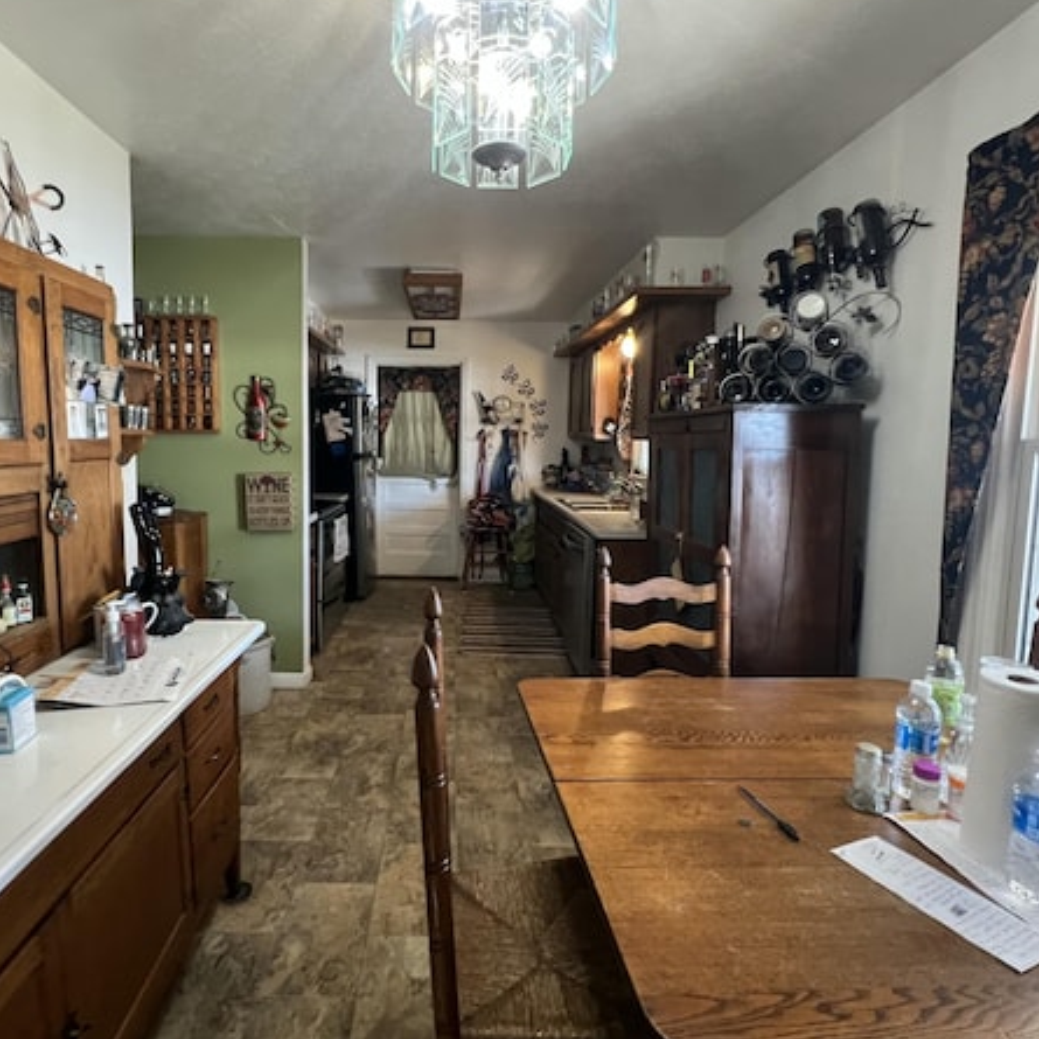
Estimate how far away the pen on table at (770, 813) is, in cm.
103.9
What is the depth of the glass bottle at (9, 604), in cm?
148.7
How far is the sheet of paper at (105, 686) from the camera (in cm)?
147.0
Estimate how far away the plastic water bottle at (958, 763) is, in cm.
115.2
